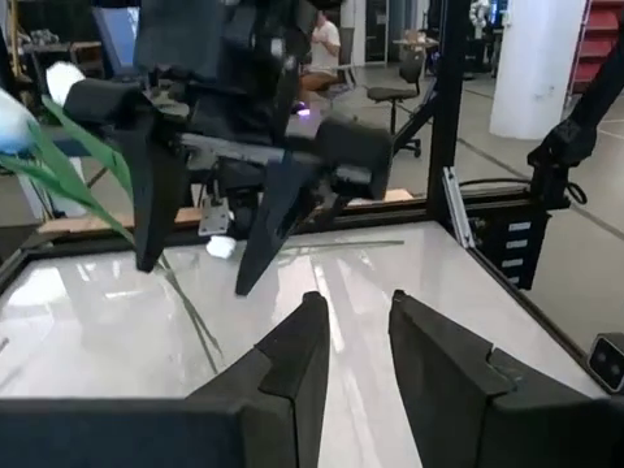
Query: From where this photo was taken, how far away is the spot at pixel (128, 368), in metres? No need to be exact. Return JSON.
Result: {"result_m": 0.49}
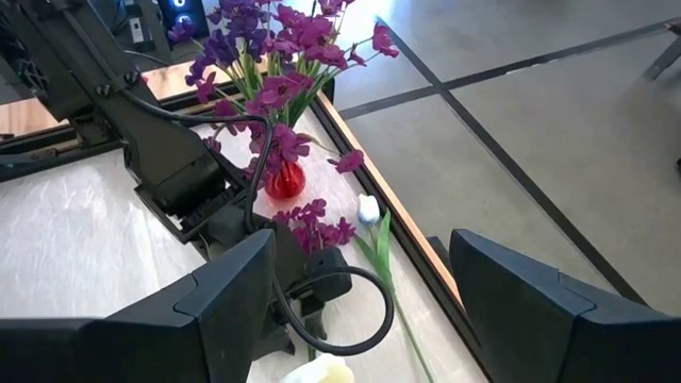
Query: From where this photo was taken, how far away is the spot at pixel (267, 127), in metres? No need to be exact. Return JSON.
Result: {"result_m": 0.31}
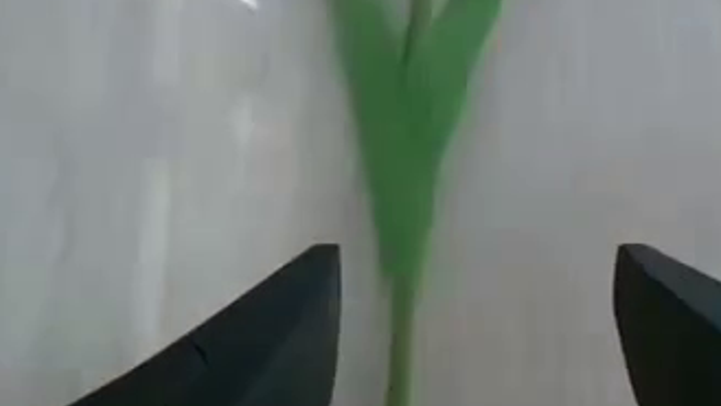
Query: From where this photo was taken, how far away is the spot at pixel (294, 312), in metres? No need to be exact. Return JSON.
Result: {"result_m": 0.08}
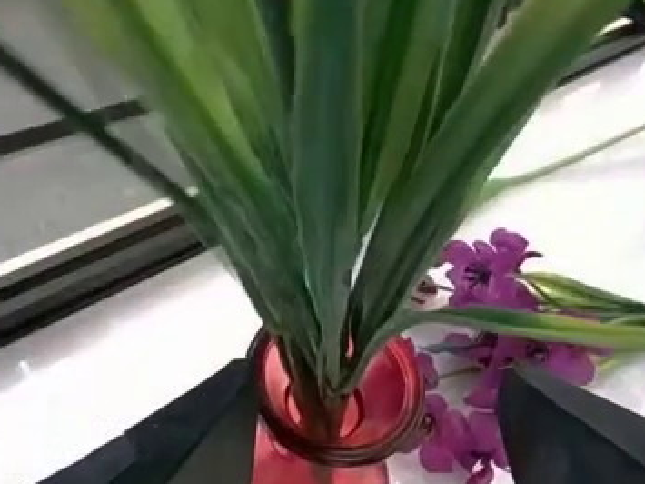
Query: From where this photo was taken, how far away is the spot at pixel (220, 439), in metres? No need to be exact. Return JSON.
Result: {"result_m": 0.08}
